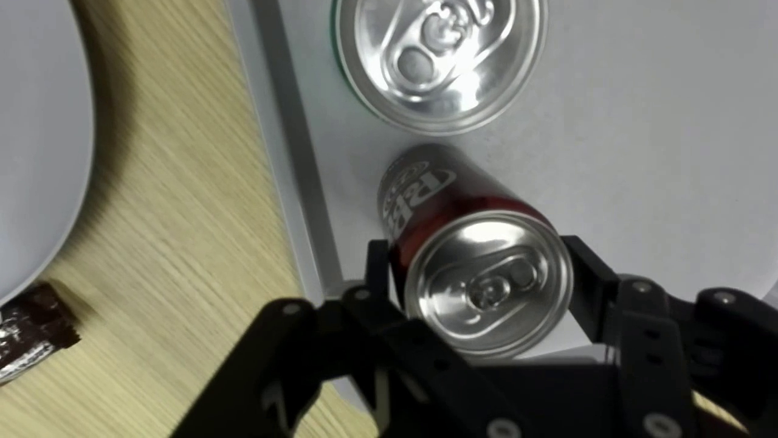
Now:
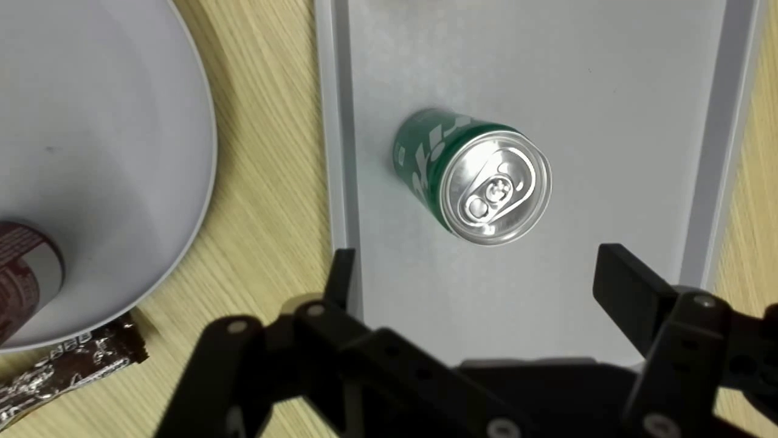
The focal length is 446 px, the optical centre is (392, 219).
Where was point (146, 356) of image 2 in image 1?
[77, 339]
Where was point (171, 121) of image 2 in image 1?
[34, 34]
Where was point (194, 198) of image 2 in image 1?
[87, 136]
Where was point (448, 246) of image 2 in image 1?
hidden
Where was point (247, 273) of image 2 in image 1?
[183, 229]
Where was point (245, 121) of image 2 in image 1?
[134, 24]
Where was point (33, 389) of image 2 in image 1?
out of view
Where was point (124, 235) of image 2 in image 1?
[15, 192]
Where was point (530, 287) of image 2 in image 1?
[567, 218]
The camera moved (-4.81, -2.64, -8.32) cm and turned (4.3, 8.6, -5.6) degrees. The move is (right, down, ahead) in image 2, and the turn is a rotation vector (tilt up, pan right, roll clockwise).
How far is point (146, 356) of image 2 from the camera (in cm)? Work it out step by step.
Match in image 1: (77, 339)
Lens distortion: small
With the camera's turn undone = (77, 339) rotated by (-4.3, -8.6, 5.6) degrees = (-60, 355)
Parallax in x = -60 - 146 = -206 px
Pixels from centre = -60 - 392 = -452 px
Depth = (focal length · move right - pixels from centre · move ahead) / parallax = (446 · (-4.81) - (-452) · (-8.32)) / (-206) = (-2145.26 - 3760.64) / (-206) = -5905.9 / (-206) = 28.7 cm
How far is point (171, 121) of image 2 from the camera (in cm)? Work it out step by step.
Match in image 1: (34, 34)
Lens distortion: small
With the camera's turn undone = (34, 34) rotated by (-4.3, -8.6, 5.6) degrees = (-55, 8)
Parallax in x = -55 - 171 = -226 px
Pixels from centre = -55 - 392 = -447 px
Depth = (focal length · move right - pixels from centre · move ahead) / parallax = (446 · (-4.81) - (-447) · (-8.32)) / (-226) = (-2145.26 - 3719.04) / (-226) = -5864.3 / (-226) = 25.9 cm
